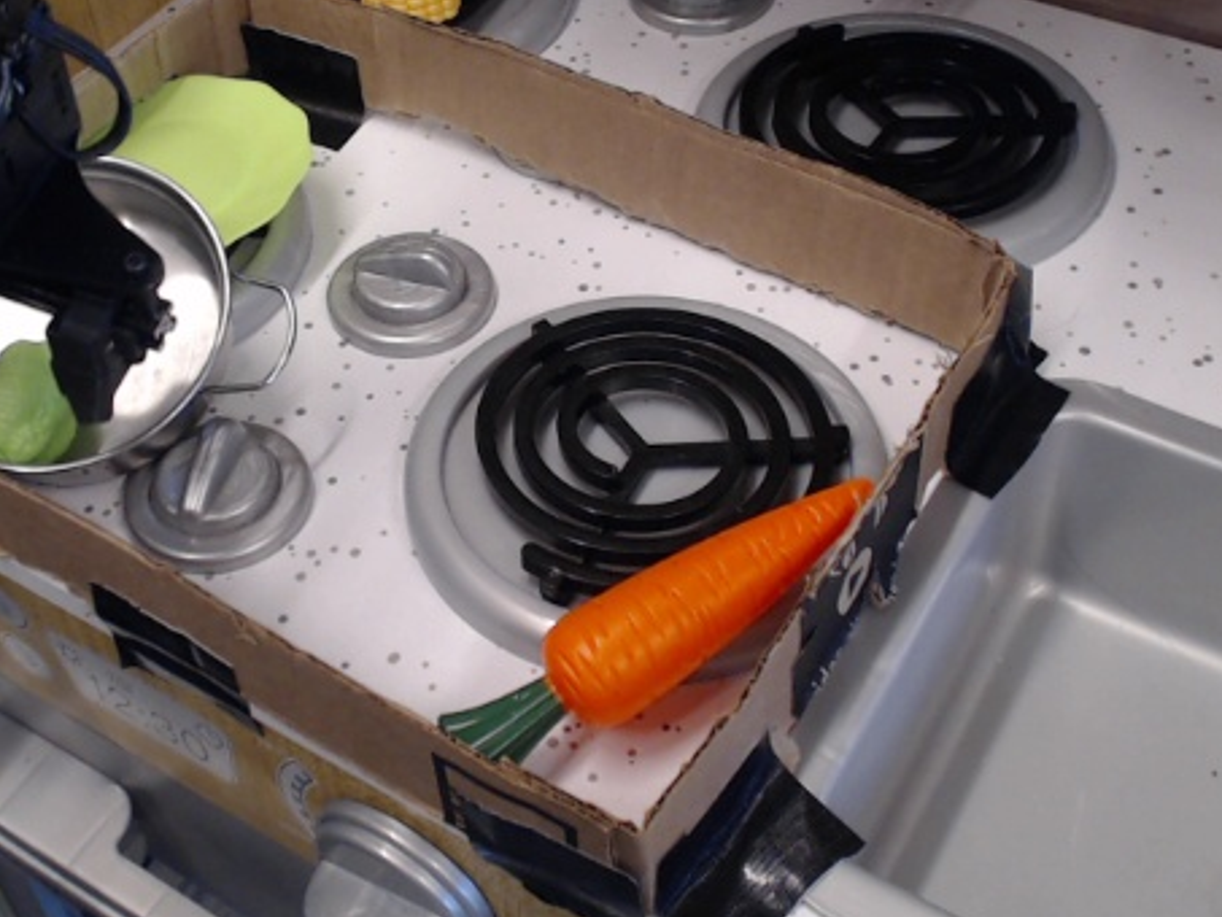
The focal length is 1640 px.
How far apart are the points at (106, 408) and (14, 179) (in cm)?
7.1
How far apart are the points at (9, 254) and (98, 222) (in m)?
0.022
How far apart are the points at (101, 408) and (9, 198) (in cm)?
6.7
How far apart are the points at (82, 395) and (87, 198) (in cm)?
5.4
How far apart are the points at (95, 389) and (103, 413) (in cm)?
1.6
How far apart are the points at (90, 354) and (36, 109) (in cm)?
5.9
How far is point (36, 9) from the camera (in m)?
0.369
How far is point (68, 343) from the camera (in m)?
0.393
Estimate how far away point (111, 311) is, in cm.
39.2
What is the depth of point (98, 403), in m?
0.418
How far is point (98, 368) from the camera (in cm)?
40.0
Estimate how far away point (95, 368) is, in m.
0.399
